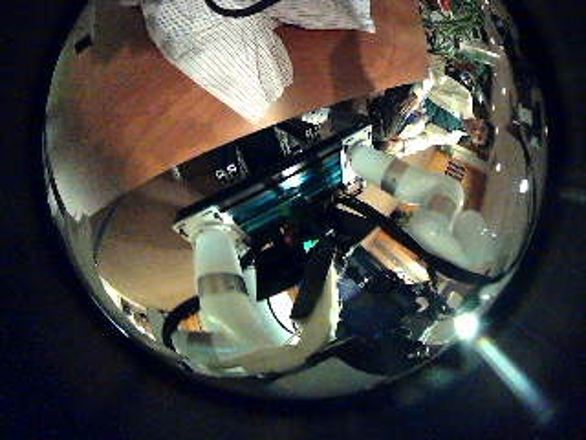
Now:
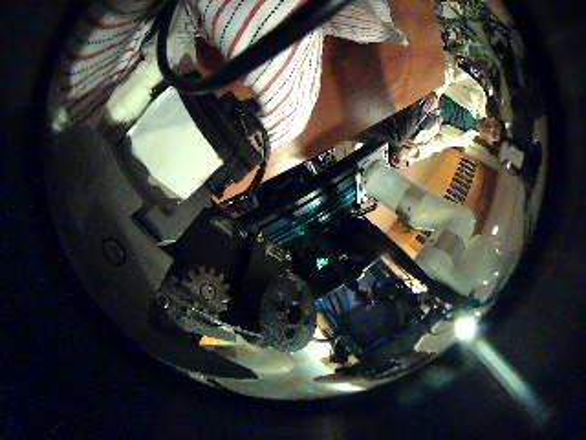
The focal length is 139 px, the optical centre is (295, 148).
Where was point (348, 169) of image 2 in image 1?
[333, 144]
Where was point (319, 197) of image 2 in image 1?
[305, 170]
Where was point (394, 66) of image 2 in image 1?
[370, 52]
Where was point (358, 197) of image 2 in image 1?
[343, 176]
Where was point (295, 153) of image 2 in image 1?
[282, 108]
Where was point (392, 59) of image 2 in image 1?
[367, 45]
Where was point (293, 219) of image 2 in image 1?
[280, 192]
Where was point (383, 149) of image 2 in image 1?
[366, 130]
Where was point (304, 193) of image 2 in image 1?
[291, 164]
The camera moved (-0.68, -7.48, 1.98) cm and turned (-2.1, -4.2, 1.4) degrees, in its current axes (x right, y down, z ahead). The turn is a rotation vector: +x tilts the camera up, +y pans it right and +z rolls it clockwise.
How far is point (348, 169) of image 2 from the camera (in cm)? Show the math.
Same point in image 1: (333, 144)
Lens distortion: small
Without the rotation = (333, 144) rotated by (2.1, 4.2, -1.4) degrees = (344, 138)
Disparity in y = 138 − 169 = -31 px
Pixels from centre = 138 − 148 = -10 px
Depth = (focal length × move down − pixels from centre × move ahead) / disparity = (139 × (-7.48) − (-10) × 1.98) / (-31) = (-1039.72 − (-19.8)) / (-31) = -1019.92 / (-31) = 32.9 cm
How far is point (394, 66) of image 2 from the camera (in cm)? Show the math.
Same point in image 1: (370, 52)
Lens distortion: too large to triangulate
Depth ≈ 20.4 cm
